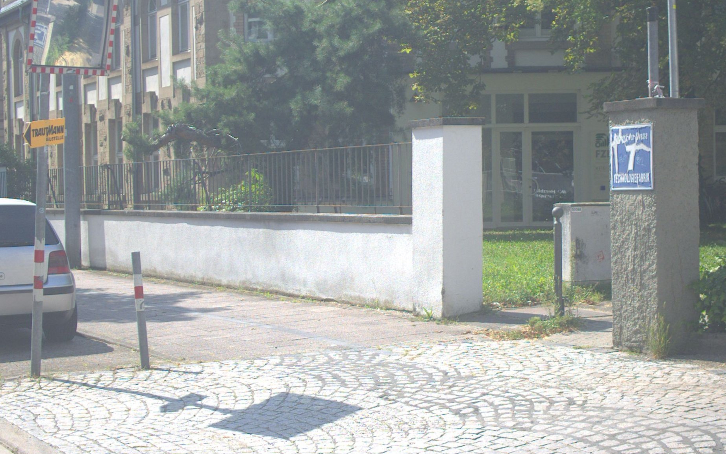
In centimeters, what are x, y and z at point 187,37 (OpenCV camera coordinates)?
(-470, -504, 3614)

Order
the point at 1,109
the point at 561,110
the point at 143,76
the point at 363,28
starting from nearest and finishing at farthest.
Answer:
the point at 363,28 < the point at 561,110 < the point at 143,76 < the point at 1,109

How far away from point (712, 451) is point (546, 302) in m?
6.68

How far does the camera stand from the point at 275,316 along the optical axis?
46.6 feet

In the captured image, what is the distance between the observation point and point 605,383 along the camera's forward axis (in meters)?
9.41

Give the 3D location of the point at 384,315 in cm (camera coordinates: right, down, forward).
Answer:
(22, 90, 1379)

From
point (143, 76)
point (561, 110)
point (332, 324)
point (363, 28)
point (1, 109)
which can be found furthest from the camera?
point (1, 109)

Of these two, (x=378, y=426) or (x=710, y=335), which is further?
(x=710, y=335)

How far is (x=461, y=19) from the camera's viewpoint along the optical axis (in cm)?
2606

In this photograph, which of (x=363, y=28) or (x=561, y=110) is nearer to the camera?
(x=363, y=28)

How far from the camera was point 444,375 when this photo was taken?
9.84 metres

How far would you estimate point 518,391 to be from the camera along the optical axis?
9127 millimetres

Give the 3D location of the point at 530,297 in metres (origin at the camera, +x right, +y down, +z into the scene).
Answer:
(1.72, 0.71, 13.86)

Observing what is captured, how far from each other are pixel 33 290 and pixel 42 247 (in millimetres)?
2025

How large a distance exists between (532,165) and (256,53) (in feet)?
35.1

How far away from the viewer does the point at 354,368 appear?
411 inches

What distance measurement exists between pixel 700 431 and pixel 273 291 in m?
9.49

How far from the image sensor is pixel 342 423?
27.9ft

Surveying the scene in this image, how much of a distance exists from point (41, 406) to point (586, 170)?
30.9 m

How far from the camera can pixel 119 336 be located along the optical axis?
13.1 meters

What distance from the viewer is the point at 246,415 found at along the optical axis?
29.2 ft

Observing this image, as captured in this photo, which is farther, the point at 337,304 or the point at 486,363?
the point at 337,304

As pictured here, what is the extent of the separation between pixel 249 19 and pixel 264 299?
1883cm
